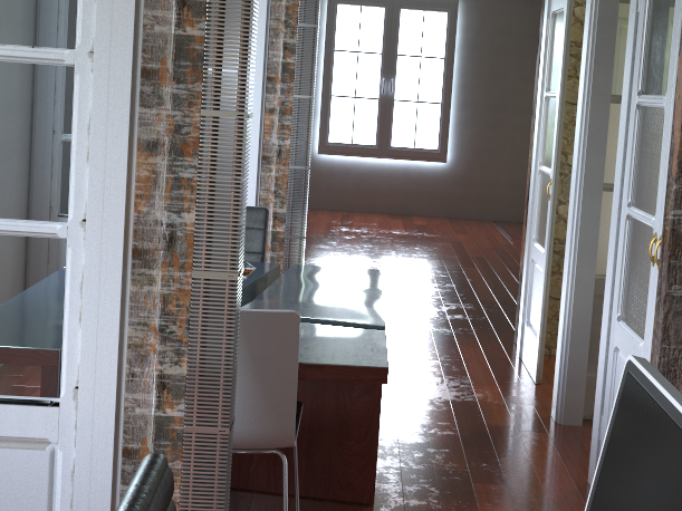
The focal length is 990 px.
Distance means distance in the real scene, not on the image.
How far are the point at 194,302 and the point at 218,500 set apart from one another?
0.51m

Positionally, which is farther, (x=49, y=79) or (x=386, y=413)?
(x=386, y=413)

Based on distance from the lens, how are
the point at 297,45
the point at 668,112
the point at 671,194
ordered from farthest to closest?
the point at 297,45
the point at 668,112
the point at 671,194

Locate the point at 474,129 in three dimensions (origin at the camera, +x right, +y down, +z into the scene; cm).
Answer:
(165, -155, 1203)

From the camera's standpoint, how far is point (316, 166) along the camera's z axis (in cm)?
1216

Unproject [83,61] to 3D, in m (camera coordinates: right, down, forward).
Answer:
(-0.63, -0.48, 2.45)

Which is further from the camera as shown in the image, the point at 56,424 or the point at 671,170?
the point at 56,424

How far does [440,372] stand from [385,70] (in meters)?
6.84

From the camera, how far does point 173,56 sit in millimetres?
2422

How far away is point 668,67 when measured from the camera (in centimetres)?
337

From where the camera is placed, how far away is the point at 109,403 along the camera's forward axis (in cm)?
259

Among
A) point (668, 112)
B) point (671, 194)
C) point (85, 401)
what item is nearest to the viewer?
point (671, 194)

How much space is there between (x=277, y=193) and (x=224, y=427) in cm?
316

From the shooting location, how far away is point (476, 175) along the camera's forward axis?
12127 millimetres

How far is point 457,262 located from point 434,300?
172 centimetres

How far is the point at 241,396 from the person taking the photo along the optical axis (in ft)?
9.81

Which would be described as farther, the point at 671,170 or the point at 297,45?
the point at 297,45

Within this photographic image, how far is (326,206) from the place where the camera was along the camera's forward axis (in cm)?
1224

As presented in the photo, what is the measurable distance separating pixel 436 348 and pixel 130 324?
3.75m

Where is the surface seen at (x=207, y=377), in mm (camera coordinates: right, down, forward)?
(-330, 301, 2533)

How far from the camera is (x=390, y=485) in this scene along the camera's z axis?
4022 mm

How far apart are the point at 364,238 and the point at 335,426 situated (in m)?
6.44

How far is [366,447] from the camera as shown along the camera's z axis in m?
3.80
